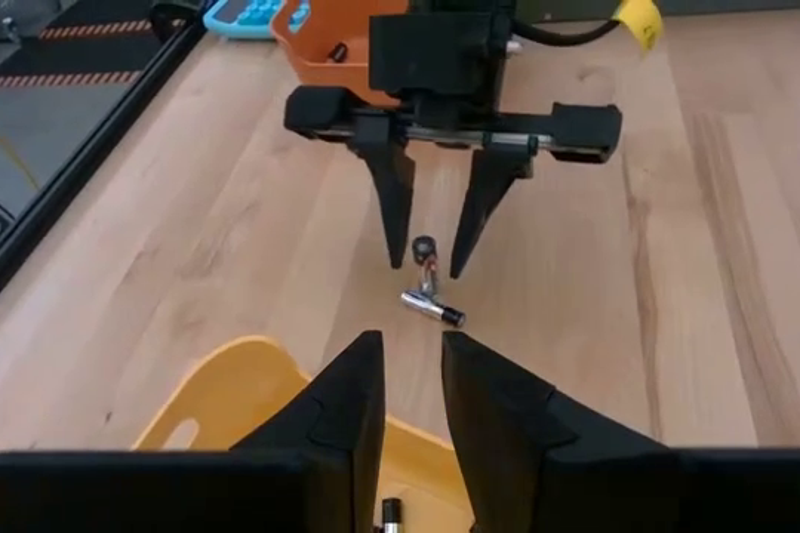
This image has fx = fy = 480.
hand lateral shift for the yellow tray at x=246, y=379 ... left: 0.08 m
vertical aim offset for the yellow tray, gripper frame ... down: 0.08 m
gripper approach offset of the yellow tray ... 0.12 m
